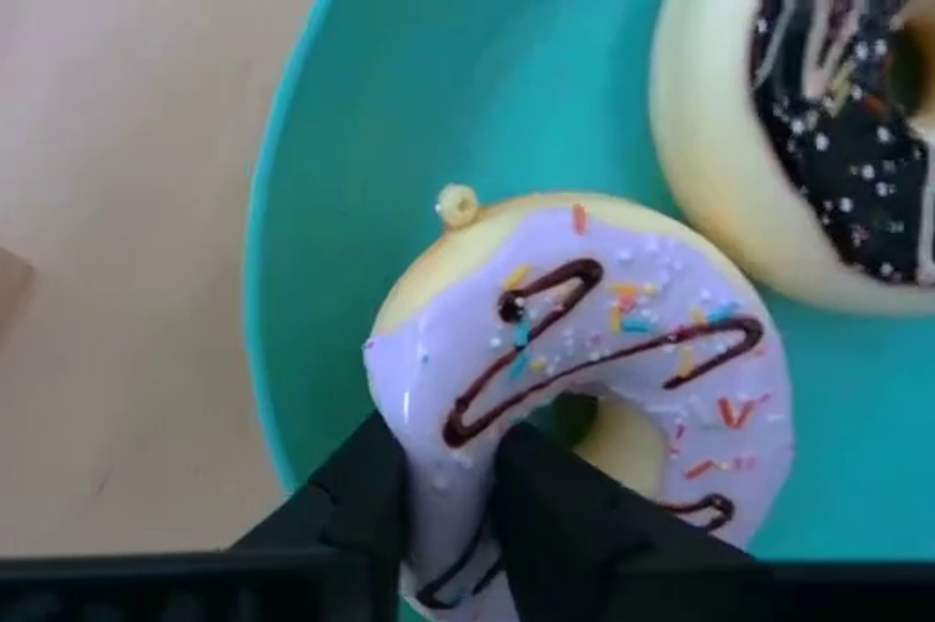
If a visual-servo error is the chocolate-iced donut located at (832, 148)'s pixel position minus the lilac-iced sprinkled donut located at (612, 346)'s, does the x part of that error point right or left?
Right.
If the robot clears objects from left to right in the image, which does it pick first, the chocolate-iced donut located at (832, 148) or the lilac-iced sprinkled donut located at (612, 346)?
The lilac-iced sprinkled donut.
